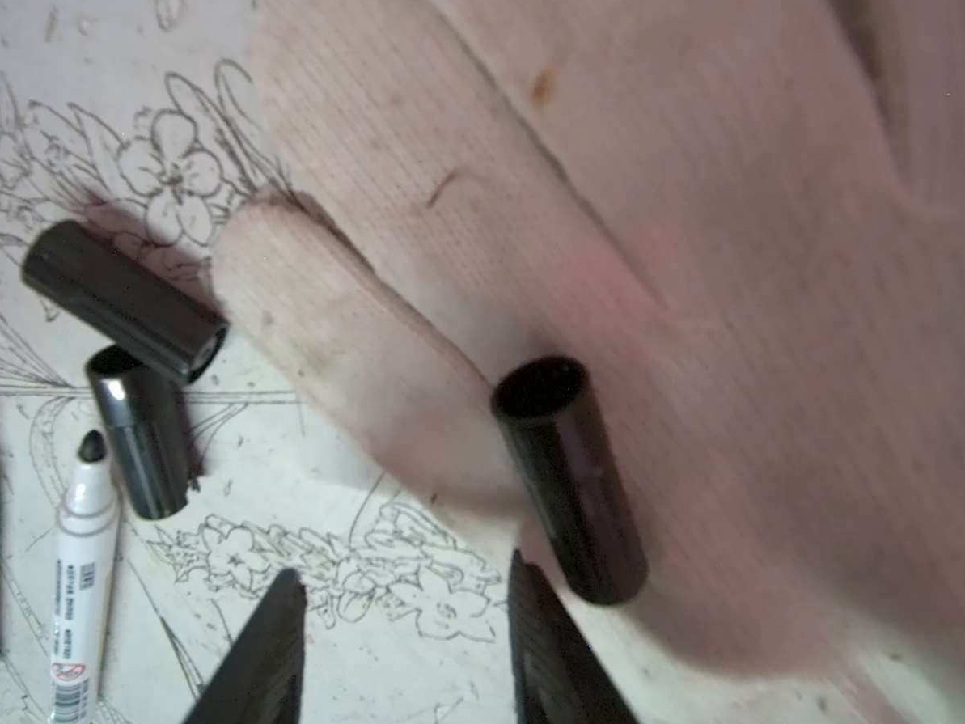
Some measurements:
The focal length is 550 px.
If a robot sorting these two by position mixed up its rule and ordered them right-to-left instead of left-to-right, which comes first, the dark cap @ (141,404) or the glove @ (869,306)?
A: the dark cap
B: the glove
B
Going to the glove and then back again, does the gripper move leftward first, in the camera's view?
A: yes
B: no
B
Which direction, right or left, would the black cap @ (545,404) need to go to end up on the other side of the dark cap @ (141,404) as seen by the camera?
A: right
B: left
B
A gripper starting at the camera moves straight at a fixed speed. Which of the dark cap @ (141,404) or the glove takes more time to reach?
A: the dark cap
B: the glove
A
